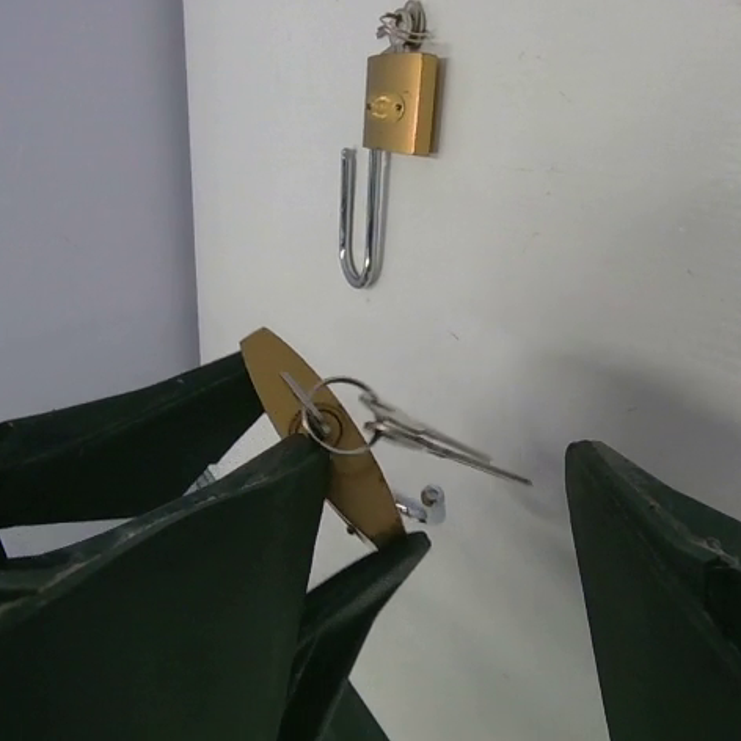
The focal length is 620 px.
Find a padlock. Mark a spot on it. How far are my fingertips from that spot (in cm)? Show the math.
Where the fingertips would meet: at (444, 444), depth ≈ 14.9 cm
Padlock: at (401, 77), depth ≈ 28.9 cm
Forward = object depth - fingertip depth = 28.9 - 14.9 = 14.0 cm
Right of the fingertips ≈ -2.3 cm
Down from the fingertips ≈ -15.5 cm
Straight-line distance = √(forward² + right² + down²) = √(14.0² + (-2.3)² + (-15.5)²) = 21.0 cm
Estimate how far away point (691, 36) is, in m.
0.185
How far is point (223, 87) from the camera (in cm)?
55.1
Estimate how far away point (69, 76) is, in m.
0.607
